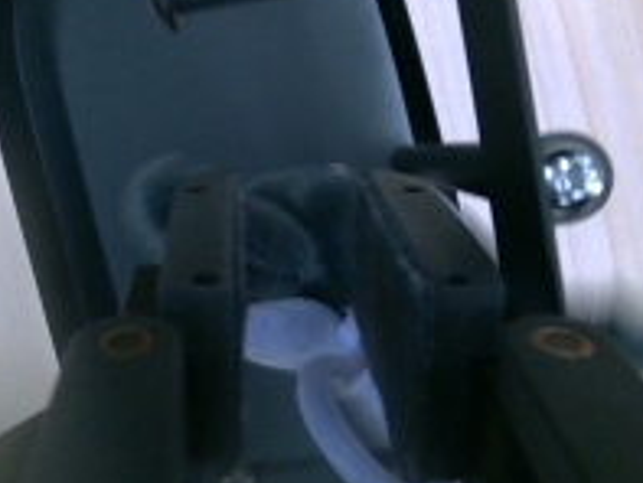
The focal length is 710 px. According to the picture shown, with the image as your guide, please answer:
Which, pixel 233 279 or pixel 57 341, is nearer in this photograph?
pixel 233 279

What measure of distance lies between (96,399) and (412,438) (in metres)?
0.04

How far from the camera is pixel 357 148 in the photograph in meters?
0.27

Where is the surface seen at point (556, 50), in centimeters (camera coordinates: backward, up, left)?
(-27.3, 7.2, -8.7)

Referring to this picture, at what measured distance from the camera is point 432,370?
76 mm

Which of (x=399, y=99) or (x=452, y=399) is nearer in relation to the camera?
(x=452, y=399)

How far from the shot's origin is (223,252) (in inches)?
3.23

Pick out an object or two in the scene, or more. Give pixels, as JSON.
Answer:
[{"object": "white ring", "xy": [337, 425]}, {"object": "grey plush", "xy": [298, 217]}]

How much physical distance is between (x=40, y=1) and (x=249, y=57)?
0.09 m

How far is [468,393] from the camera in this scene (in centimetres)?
7.7

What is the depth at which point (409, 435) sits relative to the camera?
80 mm

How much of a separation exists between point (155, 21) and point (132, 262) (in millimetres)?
97

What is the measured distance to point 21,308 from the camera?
0.943ft

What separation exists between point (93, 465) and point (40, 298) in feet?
0.83

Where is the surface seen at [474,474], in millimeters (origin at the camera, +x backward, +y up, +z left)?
(-80, -25, -16)

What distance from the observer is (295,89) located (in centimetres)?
27.1

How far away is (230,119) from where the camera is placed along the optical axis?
27.4 centimetres

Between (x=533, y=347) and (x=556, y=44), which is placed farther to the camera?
(x=556, y=44)
